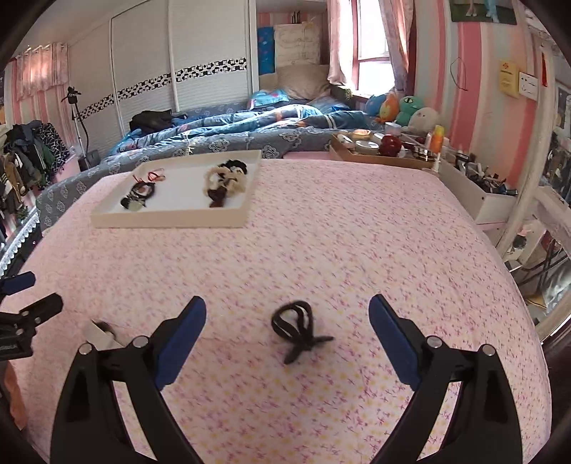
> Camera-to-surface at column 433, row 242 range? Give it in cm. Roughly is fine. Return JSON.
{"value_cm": 28}
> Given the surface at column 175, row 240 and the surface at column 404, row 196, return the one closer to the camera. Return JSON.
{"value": "surface at column 175, row 240"}
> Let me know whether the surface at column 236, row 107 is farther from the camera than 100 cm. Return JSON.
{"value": true}
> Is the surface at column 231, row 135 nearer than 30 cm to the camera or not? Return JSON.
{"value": false}
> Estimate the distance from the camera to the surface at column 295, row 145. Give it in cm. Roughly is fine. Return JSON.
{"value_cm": 78}
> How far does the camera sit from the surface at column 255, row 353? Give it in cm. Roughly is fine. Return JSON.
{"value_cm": 18}
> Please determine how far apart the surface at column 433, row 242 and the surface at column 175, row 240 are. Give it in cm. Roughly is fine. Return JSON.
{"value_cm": 39}
